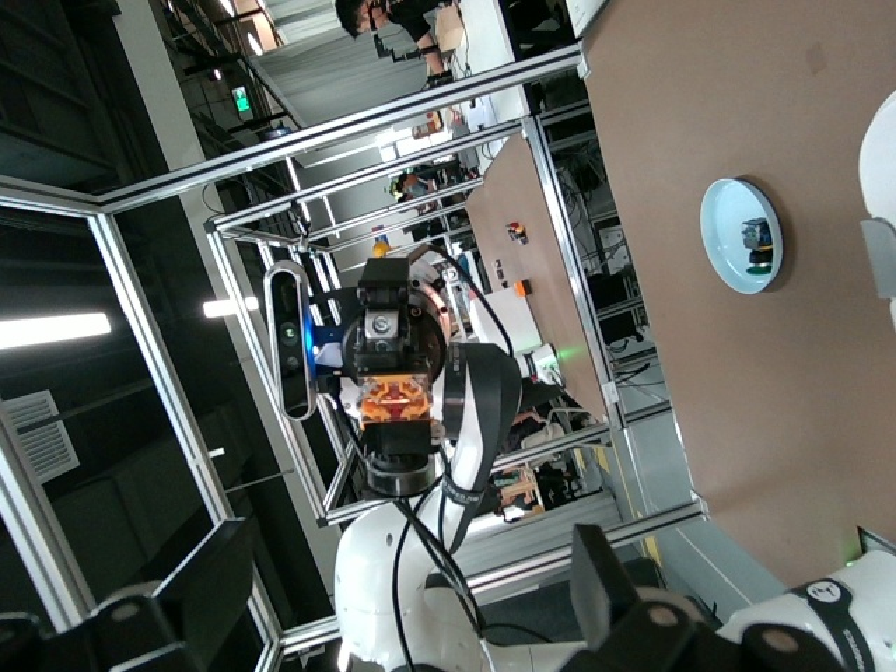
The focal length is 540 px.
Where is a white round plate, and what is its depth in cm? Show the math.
Pixel: (732, 202)
Opposite edges: (727, 179), (756, 292)
Size in pixels = √((756 − 727)² + (292 − 179)²) = 117 px
Real size ≈ 17.9 cm
Distance from the camera = focal length × real size / size in pixels = 540 × 17.9 / 117 = 82.6 cm
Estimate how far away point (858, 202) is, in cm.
61.5
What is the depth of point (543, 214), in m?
2.039
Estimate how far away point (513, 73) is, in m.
1.244
